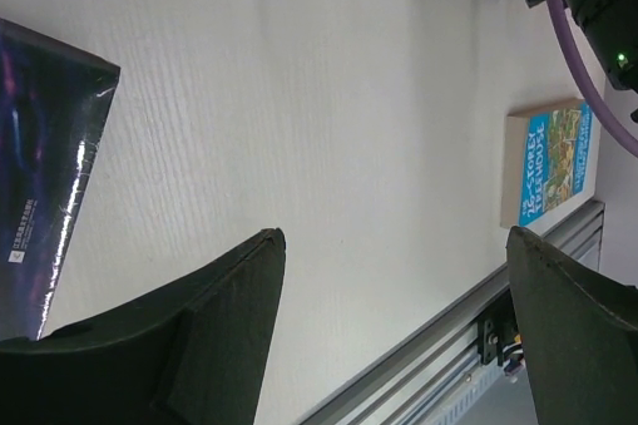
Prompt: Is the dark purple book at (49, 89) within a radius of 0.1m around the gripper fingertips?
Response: No

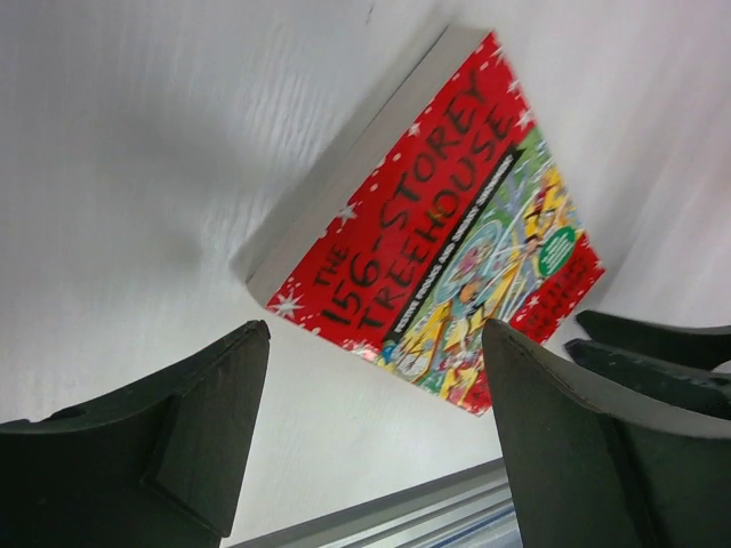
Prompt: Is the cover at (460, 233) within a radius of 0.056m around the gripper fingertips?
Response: No

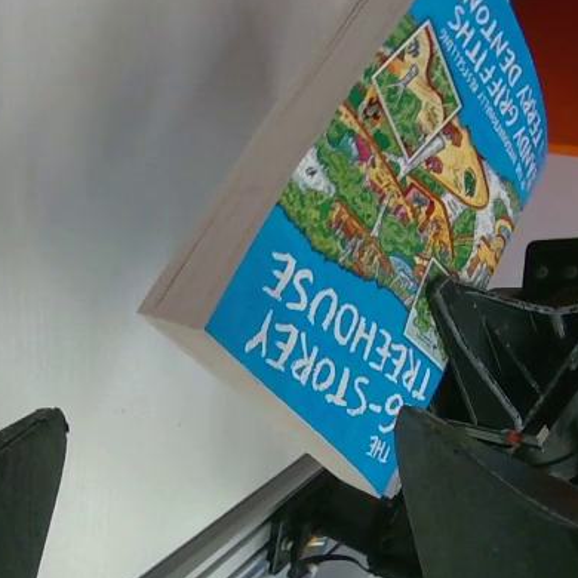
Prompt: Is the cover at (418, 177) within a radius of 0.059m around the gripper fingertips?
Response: No

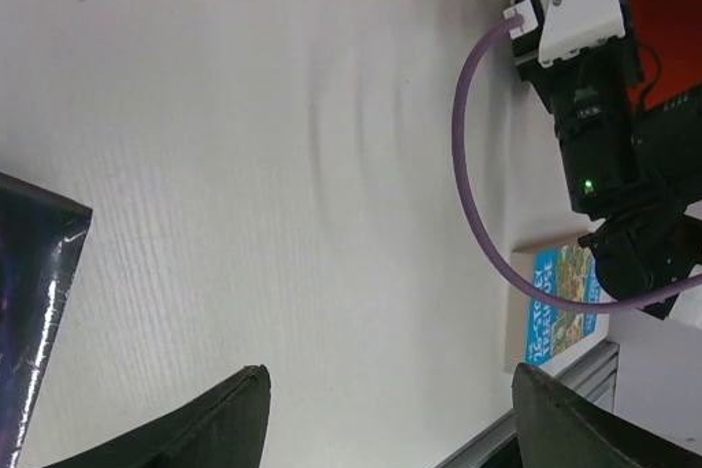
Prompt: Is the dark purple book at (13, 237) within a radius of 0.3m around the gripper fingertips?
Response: Yes

